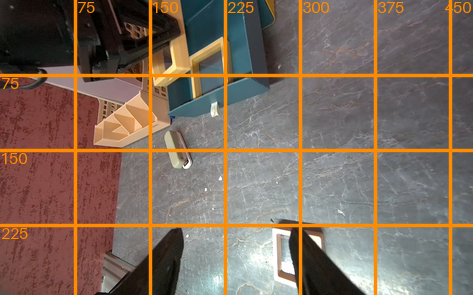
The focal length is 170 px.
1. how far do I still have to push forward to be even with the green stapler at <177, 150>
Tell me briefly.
29.0 cm from the fingertips.
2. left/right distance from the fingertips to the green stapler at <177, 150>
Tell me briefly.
Roughly 13.9 cm to the left for the green stapler at <177, 150>.
